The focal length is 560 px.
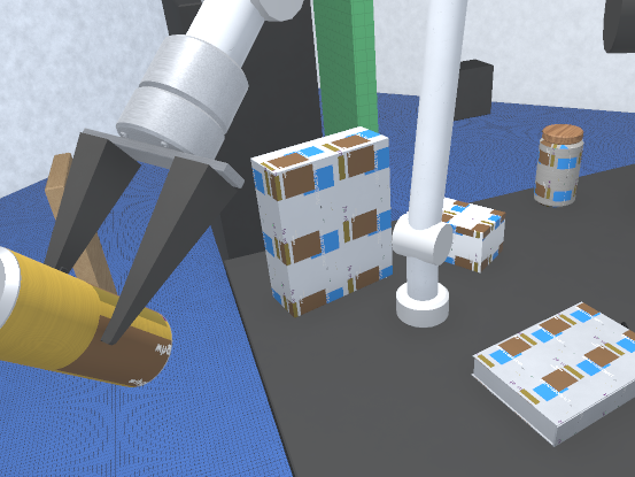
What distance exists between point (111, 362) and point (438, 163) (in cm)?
42.4

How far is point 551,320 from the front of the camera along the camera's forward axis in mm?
659

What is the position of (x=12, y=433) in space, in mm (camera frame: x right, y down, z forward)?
(-882, 565, 1648)

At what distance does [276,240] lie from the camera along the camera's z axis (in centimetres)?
72.0

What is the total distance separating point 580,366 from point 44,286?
52.9 cm

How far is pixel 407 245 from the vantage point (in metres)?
0.670

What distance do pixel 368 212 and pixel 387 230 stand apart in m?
0.051

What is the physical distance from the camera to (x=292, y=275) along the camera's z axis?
0.726 m

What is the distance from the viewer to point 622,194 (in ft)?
3.206

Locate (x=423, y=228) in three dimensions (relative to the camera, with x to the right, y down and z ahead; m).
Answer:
(0.125, -0.012, 0.659)

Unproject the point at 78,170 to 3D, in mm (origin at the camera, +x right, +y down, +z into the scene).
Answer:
(-151, -43, 360)

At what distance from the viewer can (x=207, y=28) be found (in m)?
0.359

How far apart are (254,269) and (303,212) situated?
0.212m

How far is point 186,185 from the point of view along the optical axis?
322 millimetres

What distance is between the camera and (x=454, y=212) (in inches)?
32.93

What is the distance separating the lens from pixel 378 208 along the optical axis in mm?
761
